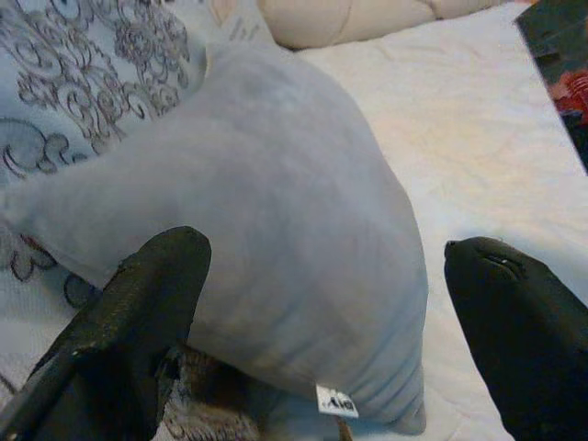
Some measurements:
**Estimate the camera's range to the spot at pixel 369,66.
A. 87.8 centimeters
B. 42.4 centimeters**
A.

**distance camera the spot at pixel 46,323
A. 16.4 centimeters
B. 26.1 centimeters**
A.

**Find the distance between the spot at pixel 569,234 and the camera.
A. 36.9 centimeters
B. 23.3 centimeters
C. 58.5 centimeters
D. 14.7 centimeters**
A.

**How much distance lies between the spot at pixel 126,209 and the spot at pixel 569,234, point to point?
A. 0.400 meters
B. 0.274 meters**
A.

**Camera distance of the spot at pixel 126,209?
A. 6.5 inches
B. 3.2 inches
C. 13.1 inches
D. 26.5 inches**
A.

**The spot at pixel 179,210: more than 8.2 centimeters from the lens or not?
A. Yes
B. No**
A.

